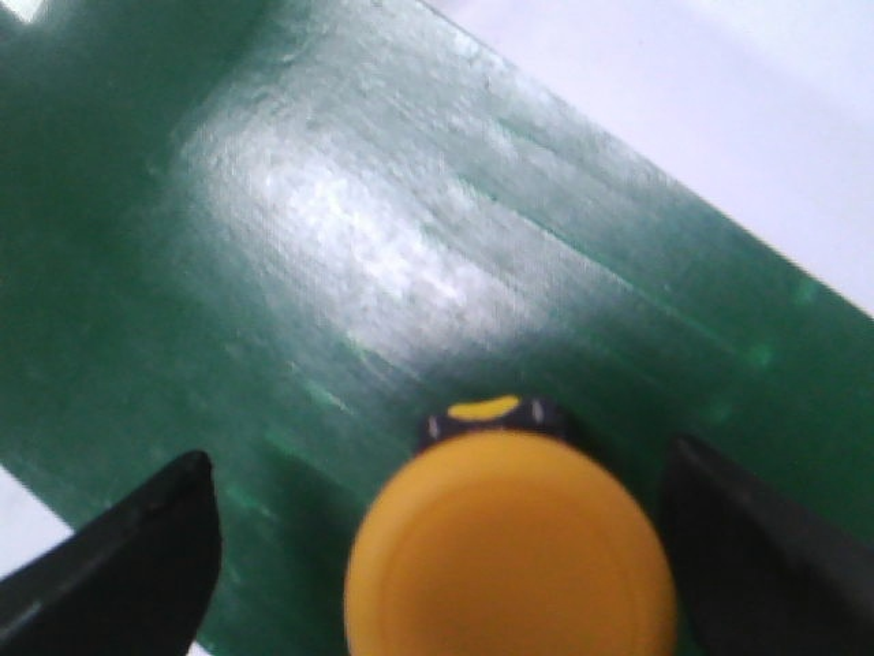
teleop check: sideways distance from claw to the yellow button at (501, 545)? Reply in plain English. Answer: Looks like 0.007 m right.
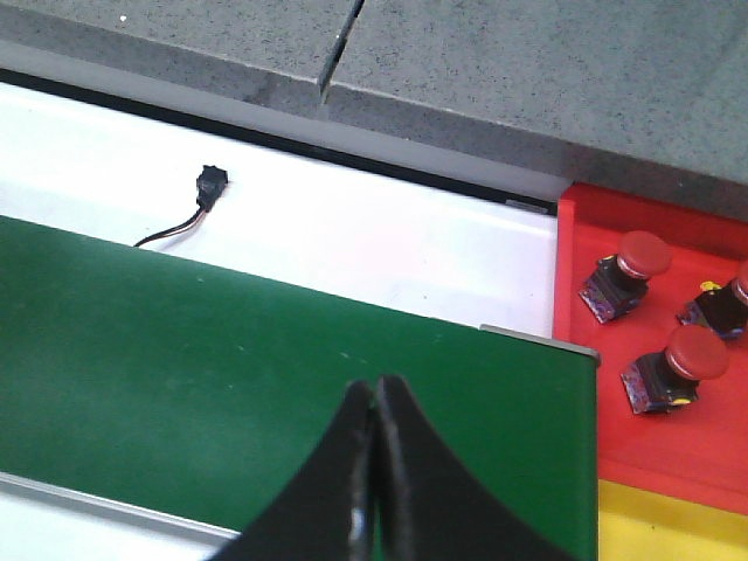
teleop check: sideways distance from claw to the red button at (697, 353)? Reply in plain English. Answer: Looks like 0.205 m right.
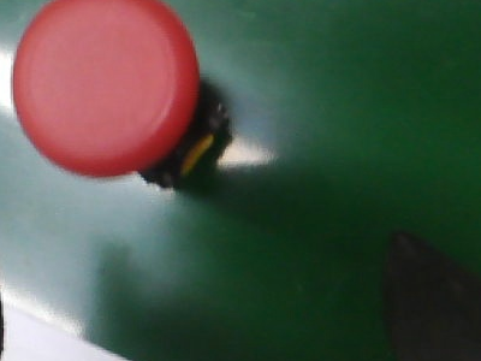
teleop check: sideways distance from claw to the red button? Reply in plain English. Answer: Looks like 0.018 m left.
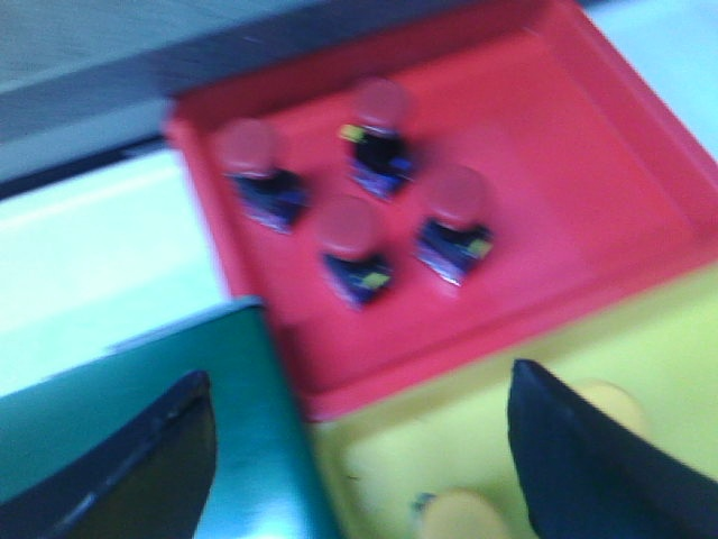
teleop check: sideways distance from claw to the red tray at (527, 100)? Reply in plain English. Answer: Looks like 0.134 m right.
